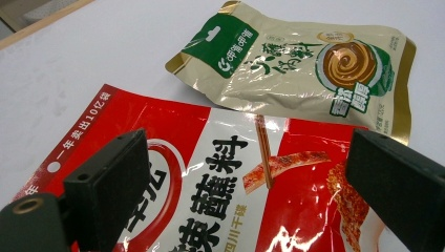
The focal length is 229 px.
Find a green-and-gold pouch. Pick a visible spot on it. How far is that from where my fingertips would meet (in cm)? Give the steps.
Where the fingertips would meet: at (242, 141), depth ≈ 11.4 cm
Green-and-gold pouch: at (304, 67), depth ≈ 17.6 cm
Ahead = object depth - fingertip depth = 17.6 - 11.4 = 6.2 cm
Right of the fingertips ≈ 5.4 cm
Down from the fingertips ≈ -5.3 cm
Distance = √(ahead² + right² + down²) = √(6.2² + 5.4² + (-5.3)²) = 9.8 cm
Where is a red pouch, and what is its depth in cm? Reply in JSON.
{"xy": [236, 173], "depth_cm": 14.0}
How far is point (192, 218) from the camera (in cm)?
13.4
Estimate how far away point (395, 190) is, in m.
0.071
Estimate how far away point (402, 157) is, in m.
0.069
